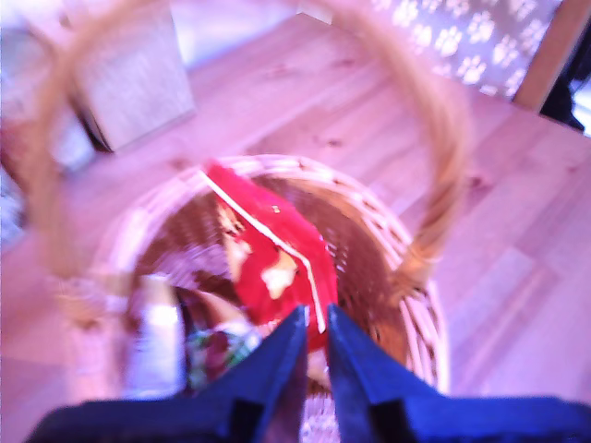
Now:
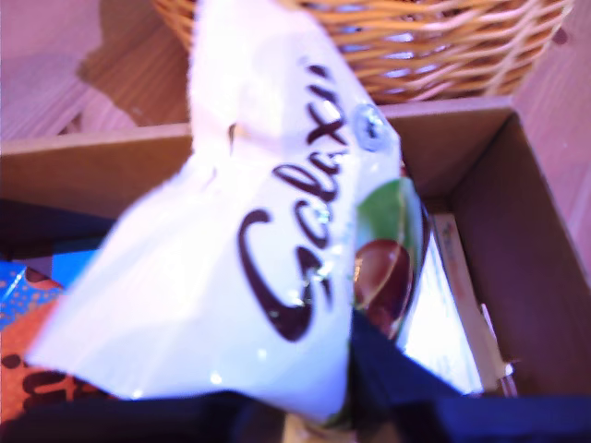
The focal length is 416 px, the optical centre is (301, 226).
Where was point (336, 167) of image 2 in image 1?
out of view
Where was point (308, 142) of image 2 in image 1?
out of view
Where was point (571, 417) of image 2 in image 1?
on the gripper
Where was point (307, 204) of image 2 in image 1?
out of view
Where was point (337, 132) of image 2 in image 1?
out of view
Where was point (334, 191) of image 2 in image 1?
out of view
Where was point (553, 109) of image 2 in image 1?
out of view
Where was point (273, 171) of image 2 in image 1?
out of view
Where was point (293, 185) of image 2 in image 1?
out of view
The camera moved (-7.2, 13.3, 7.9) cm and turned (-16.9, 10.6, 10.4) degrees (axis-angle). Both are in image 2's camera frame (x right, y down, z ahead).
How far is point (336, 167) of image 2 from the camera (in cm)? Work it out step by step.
Same point in image 1: out of view, so can't triangulate
Depth ≈ 12.8 cm
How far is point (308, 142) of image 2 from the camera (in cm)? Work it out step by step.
Same point in image 1: out of view, so can't triangulate
Depth ≈ 12.9 cm
